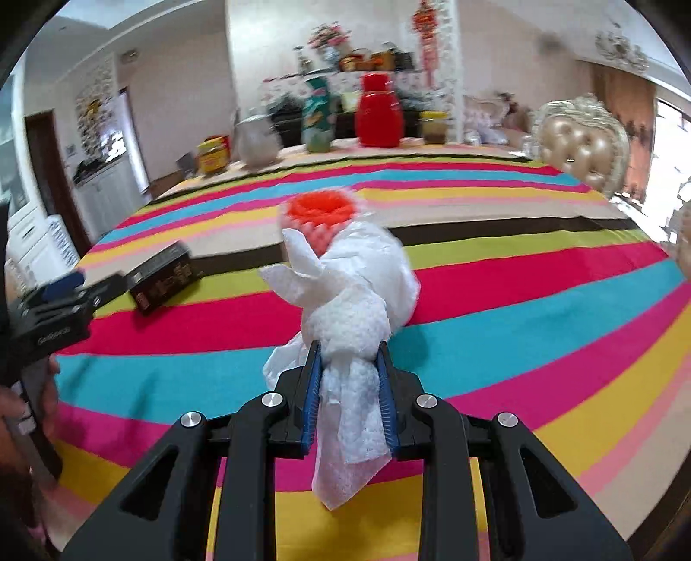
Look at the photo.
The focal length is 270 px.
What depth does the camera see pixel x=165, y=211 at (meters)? Maybe 0.498 meters.
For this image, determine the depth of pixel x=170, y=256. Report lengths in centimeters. Roughly 23.9 centimeters from the viewpoint.
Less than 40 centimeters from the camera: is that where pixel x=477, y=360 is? Yes.
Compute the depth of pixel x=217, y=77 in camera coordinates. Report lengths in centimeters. Roughly 234.1 centimeters from the viewpoint.
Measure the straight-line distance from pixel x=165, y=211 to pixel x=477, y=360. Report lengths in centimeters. Just about 65.5 centimeters.
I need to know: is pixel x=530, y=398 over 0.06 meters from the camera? Yes.
